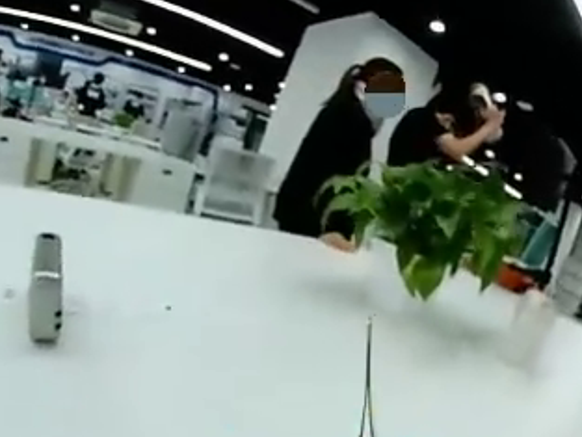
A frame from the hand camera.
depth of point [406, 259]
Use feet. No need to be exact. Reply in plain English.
It's about 2 feet away.
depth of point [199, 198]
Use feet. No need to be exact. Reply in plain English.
It's about 9 feet away.
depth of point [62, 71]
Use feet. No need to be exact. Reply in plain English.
It's about 15 feet away.
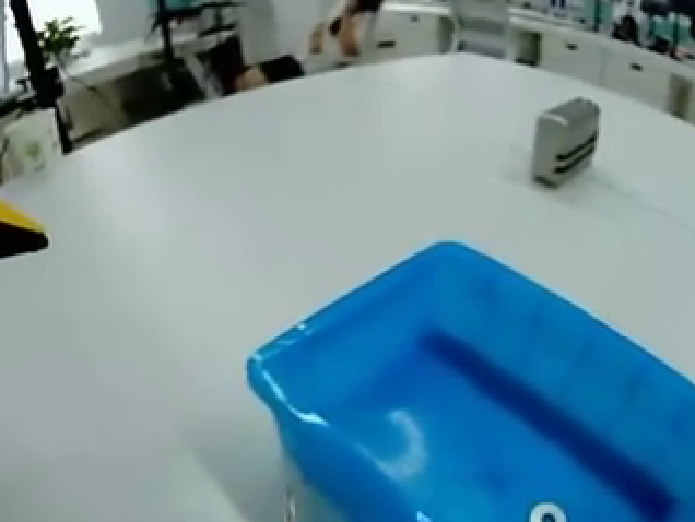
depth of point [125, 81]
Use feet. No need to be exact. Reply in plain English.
It's about 7 feet away.
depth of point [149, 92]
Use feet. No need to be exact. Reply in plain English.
It's about 8 feet away.
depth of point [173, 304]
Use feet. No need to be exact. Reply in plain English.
It's about 1 foot away.
